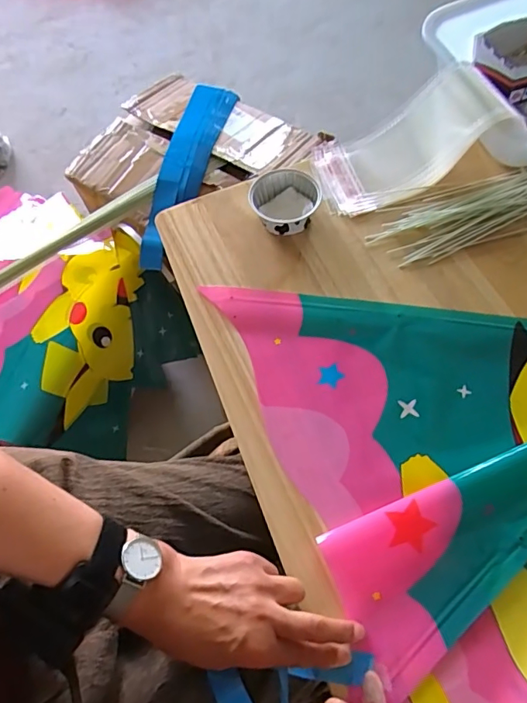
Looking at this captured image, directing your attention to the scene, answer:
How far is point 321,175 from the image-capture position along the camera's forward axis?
2.092 feet

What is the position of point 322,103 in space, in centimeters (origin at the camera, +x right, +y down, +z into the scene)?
(18.0, -76.1, 151.6)

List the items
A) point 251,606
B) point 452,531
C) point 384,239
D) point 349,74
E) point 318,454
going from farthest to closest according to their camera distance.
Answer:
point 349,74 → point 384,239 → point 318,454 → point 452,531 → point 251,606

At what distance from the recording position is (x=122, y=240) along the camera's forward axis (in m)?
0.972

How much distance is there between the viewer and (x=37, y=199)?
1.047 metres

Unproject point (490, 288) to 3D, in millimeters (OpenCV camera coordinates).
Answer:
(259, -72, 563)

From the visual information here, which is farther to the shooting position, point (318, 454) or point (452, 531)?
point (318, 454)

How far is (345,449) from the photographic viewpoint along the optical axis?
48.8 centimetres

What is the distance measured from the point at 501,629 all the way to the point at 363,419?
8.27 inches

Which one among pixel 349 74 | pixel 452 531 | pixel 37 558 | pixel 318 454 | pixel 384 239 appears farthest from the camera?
pixel 349 74

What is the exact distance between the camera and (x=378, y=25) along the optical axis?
5.224 ft

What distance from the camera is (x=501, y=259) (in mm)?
570

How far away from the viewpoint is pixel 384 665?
407 mm

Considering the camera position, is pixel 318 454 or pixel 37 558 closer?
pixel 37 558

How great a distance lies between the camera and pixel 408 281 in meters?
0.563

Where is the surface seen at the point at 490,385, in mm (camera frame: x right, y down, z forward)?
(231, 34, 502)

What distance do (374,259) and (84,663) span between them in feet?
1.597

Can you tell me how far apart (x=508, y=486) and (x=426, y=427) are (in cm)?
8.8

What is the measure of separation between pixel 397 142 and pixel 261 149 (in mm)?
386

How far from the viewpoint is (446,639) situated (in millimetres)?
410

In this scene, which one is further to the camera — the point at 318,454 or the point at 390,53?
the point at 390,53

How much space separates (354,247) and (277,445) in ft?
0.833

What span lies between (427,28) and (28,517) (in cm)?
70.4
